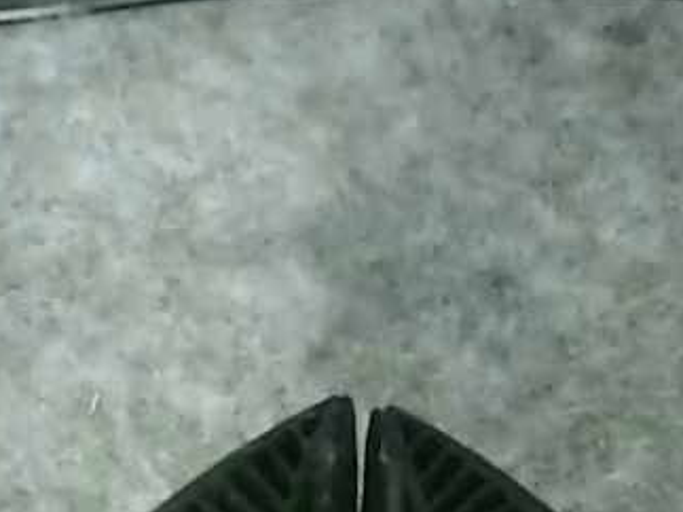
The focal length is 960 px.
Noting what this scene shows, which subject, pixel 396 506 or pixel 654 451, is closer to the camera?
pixel 396 506

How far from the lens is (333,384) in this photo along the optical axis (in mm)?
134

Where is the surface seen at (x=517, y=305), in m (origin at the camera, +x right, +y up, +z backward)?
(0.024, -0.007, -0.131)

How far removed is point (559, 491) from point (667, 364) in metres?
0.024

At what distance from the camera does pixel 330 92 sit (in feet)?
0.415

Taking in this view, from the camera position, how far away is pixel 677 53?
12.3cm

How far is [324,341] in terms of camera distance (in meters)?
0.133

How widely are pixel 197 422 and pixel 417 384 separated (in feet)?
0.103

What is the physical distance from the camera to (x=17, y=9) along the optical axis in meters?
0.124

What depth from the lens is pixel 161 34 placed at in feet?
0.416

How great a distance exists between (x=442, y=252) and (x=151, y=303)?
41mm

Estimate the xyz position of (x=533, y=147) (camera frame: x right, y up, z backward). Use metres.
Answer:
(0.026, 0.014, -0.126)

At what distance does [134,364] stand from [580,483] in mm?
65

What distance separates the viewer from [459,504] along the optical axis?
10.6 centimetres

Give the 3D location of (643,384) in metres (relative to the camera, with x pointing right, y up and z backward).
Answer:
(0.042, -0.018, -0.132)

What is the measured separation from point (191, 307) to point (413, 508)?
0.145ft

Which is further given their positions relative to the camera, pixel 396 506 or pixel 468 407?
pixel 468 407

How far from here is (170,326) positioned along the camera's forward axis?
13.4cm

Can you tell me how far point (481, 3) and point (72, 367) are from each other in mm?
74

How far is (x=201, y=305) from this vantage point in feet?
0.438
